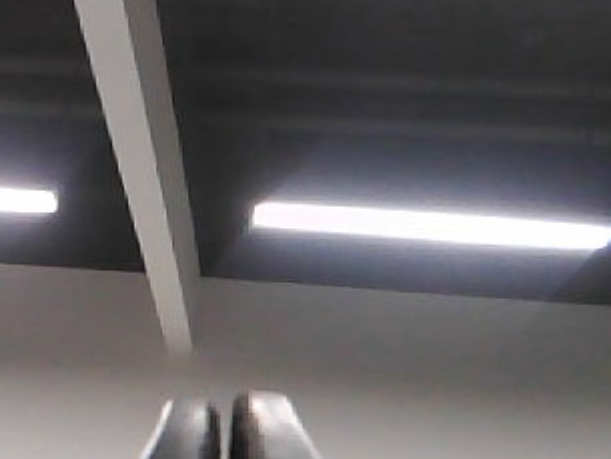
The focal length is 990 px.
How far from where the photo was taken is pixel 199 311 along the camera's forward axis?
15.710 ft

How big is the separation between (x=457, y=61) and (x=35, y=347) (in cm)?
240.6

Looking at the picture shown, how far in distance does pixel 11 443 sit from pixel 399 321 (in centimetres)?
188.6

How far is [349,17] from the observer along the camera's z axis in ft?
11.813

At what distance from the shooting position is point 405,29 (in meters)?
3.644

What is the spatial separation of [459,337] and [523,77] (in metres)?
1.396

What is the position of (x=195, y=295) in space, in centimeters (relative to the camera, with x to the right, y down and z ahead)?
(-51.3, 30.9, 458.7)

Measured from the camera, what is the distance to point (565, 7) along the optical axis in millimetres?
3523

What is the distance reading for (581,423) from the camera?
14.726ft

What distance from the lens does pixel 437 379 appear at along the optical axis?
15.070 feet

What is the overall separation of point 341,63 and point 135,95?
1.149 metres

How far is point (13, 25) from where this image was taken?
378.0 cm

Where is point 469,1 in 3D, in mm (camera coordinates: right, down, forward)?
(570, -799, 3508)

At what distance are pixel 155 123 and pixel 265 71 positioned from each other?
85.6cm

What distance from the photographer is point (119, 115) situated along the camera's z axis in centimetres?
297.2

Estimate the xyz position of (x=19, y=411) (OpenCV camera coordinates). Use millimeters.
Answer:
(-1325, 845, 4519)

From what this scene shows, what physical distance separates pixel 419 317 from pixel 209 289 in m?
1.025

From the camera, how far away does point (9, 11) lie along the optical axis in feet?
12.168
